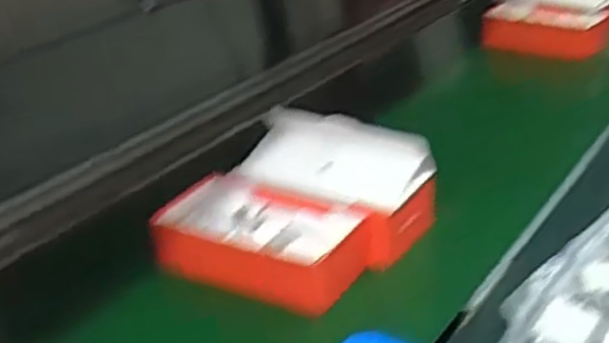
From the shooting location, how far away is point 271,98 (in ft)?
3.45

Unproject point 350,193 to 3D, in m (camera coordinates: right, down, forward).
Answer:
(0.042, 0.021, 0.722)

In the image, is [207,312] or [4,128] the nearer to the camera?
[207,312]

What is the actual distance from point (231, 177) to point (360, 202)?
13.9 cm

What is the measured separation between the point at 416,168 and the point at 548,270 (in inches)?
6.11

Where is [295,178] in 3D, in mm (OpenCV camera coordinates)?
(-8, 7, 755)

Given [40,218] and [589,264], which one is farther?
[40,218]

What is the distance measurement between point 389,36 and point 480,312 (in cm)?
69.5

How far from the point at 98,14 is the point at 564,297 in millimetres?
951

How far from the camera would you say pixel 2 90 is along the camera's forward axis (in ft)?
3.92

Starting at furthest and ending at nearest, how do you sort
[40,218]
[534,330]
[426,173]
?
[40,218]
[426,173]
[534,330]

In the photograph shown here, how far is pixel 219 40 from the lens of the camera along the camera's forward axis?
84.78 inches

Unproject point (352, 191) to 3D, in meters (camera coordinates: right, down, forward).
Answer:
(0.045, 0.018, 0.721)

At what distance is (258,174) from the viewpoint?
776mm

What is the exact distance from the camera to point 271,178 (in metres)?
0.77

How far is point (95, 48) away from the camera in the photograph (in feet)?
4.02

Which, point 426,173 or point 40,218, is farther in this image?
point 40,218

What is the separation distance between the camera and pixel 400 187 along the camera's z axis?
708 mm

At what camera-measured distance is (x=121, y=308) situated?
78.8cm

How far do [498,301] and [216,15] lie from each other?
65.17 inches

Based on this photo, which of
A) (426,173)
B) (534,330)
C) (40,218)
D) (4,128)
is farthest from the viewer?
(4,128)

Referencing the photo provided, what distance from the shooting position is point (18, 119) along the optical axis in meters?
1.20

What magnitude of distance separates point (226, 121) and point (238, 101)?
0.164ft
